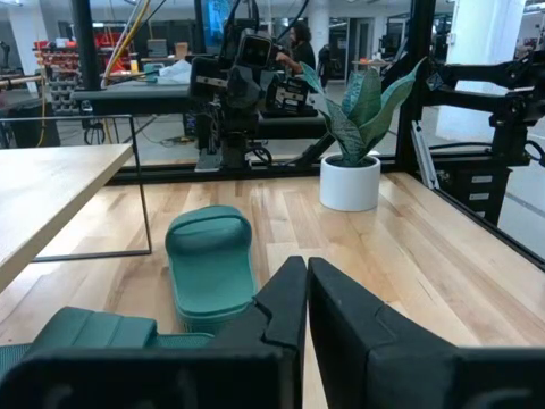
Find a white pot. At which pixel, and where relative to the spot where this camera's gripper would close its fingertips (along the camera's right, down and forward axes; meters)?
(350, 181), offset (0.107, -0.055, 0.447)

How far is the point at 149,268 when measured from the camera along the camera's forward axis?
452 millimetres

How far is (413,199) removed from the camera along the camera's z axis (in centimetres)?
60.1

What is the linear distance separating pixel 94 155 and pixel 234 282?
193 millimetres

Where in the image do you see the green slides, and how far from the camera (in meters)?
[209, 261], 0.389 meters

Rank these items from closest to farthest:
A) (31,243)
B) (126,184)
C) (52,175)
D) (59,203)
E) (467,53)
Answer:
(31,243)
(59,203)
(52,175)
(126,184)
(467,53)

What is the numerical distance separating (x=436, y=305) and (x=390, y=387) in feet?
1.188

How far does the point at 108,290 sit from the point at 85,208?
0.821ft

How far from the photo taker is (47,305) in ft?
1.304

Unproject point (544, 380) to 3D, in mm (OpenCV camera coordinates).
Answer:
(27, 17, 36)

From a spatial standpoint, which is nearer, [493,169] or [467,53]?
[493,169]

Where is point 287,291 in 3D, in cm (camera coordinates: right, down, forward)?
(0.3, 1.9, 8.0)

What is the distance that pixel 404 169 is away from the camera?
0.726 meters

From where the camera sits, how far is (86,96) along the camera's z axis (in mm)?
1023

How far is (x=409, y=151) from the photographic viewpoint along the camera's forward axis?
71.7 centimetres

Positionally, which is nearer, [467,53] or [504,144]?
[504,144]

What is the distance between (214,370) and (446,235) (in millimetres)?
516

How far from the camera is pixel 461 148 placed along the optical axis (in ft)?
2.567

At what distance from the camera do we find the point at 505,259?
1.433 ft
